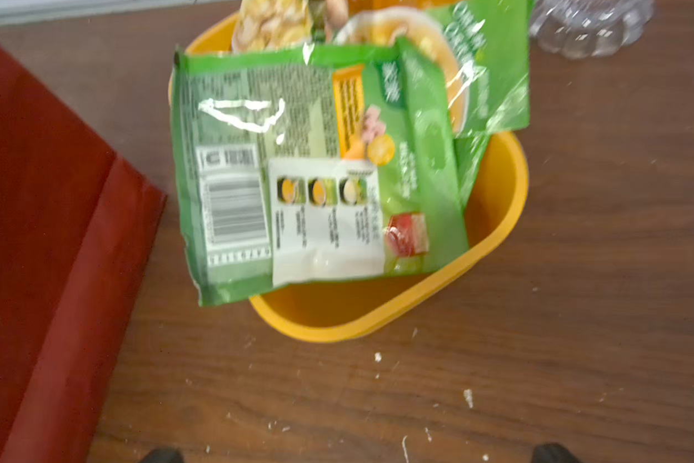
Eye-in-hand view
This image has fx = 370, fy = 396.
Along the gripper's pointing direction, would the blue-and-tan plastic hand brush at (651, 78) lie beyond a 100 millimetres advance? Not in frame.
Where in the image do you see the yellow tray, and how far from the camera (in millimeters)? (504, 184), 215 millimetres
